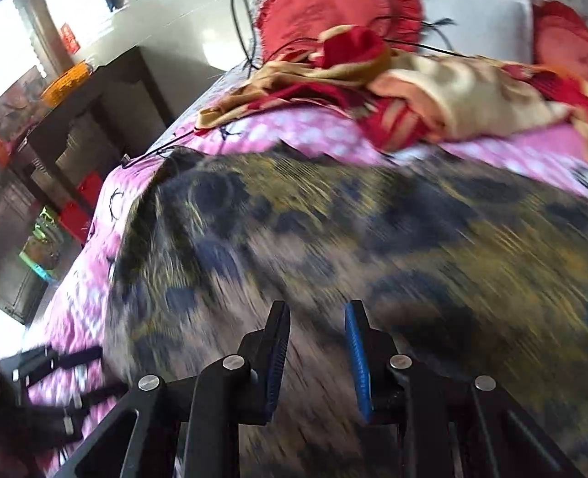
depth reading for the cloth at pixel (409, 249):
0.141 metres.
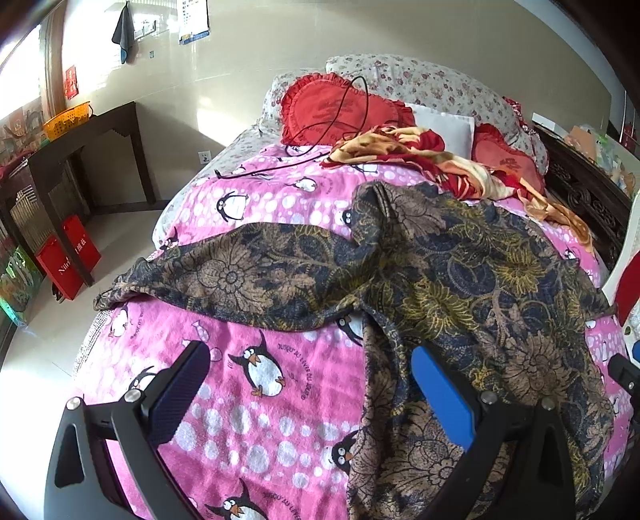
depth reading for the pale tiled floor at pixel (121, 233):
1.267 metres.
